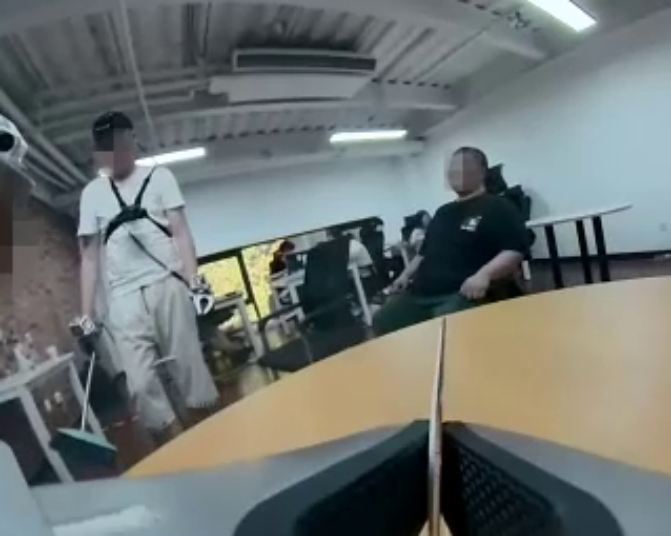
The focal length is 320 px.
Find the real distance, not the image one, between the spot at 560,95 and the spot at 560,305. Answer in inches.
Around 156.1 inches, point to point.
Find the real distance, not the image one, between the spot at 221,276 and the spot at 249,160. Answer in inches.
Around 72.8 inches, point to point.
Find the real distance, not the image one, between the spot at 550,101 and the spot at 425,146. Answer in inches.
Around 94.7 inches, point to point.
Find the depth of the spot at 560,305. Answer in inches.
Around 17.4 inches.
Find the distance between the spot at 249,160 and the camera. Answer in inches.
196.0 inches from the camera.
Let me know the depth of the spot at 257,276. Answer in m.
Somewhere near 5.540 metres.
